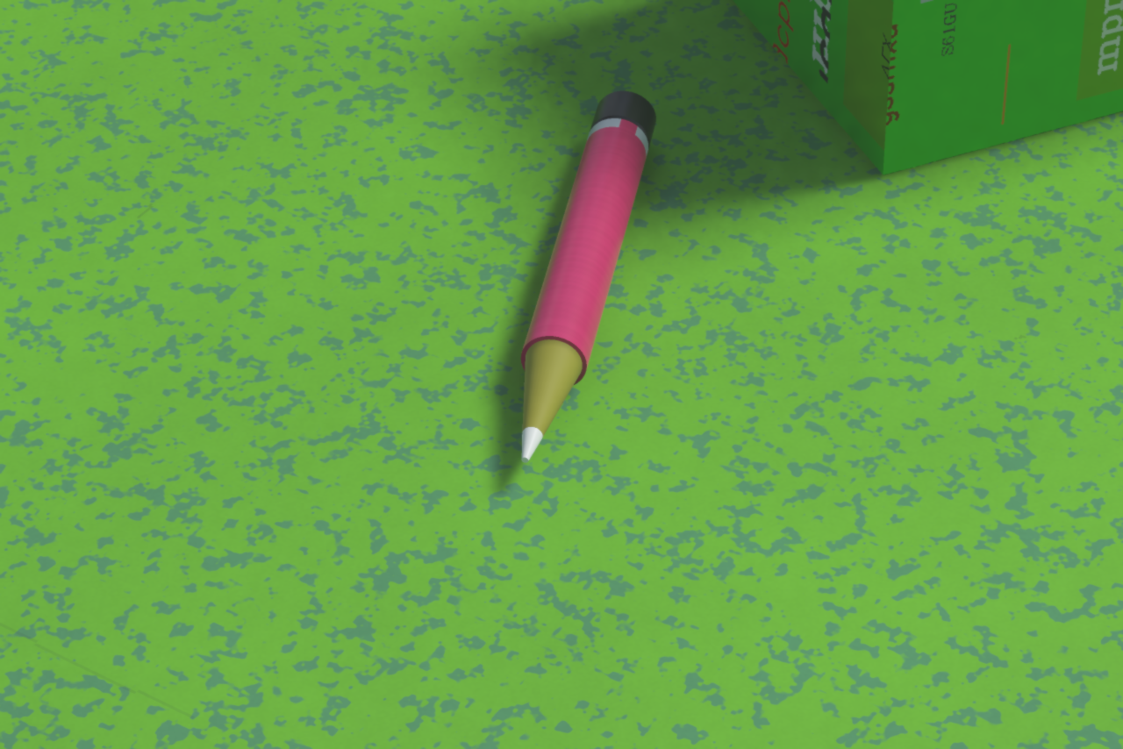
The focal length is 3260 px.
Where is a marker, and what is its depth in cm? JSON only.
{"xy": [583, 260], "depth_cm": 56.5}
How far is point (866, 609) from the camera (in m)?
0.512
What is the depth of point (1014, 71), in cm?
59.9
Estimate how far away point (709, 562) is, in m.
0.521
